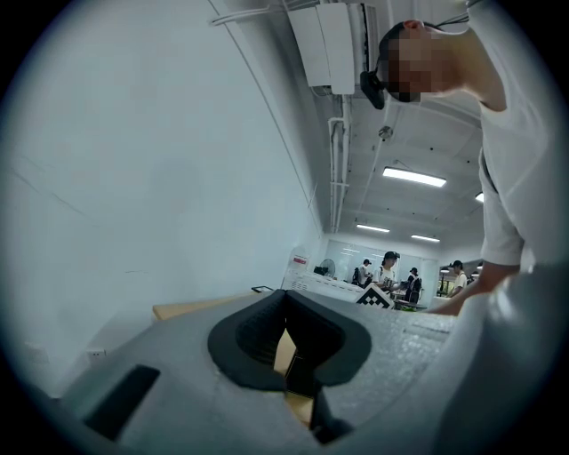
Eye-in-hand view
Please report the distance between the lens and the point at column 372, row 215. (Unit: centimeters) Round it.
515cm
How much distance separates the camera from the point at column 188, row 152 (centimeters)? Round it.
48cm
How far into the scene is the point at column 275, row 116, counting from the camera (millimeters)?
962mm
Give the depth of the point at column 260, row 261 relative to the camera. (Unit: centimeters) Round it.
129cm
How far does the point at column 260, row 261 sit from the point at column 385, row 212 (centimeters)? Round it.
540cm
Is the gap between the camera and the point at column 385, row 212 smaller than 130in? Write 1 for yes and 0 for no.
0
